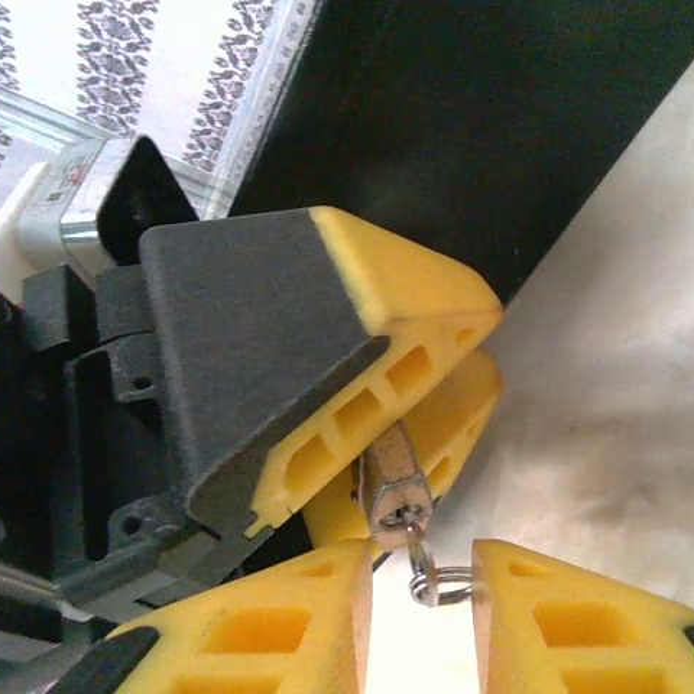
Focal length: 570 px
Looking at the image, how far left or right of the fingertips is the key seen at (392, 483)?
Left: 0.5 centimeters

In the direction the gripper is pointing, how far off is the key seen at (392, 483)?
1.4 centimeters

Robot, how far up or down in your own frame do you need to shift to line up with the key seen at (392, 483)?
Up: 0.6 centimeters

